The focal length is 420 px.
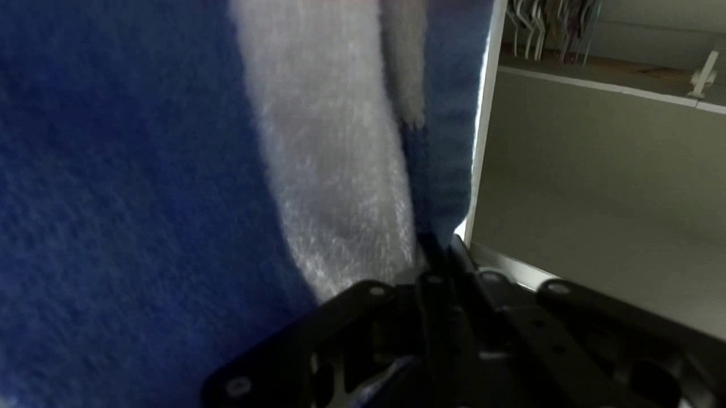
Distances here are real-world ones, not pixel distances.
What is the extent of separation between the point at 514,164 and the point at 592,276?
1.897 ft

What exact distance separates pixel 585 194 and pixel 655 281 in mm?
421

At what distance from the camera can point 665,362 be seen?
97 millimetres

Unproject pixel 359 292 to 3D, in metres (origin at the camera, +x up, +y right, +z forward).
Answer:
(-0.024, -0.002, 0.118)

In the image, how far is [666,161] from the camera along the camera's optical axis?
1.438 m

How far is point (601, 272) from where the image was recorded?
142.9 cm

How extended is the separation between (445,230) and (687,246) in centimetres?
173.7

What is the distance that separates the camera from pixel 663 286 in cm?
137.5

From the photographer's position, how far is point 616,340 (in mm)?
106

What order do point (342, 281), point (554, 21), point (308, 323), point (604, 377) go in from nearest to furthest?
point (604, 377), point (308, 323), point (342, 281), point (554, 21)

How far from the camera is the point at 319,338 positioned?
0.320 ft

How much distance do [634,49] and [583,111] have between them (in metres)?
0.242

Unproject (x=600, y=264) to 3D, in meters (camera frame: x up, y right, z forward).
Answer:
(-0.204, 0.814, 1.453)

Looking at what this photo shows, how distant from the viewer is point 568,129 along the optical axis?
1.570 m

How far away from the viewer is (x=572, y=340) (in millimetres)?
92

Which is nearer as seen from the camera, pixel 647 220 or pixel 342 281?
pixel 342 281

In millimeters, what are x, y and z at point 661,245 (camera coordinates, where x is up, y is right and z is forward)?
(-141, 1057, 1495)

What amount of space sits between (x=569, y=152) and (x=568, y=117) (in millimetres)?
148

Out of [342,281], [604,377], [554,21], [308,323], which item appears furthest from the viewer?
[554,21]

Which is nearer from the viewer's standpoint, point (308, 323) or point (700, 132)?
point (308, 323)

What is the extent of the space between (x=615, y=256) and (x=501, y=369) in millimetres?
1631

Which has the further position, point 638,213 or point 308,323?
point 638,213

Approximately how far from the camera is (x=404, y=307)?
0.122m
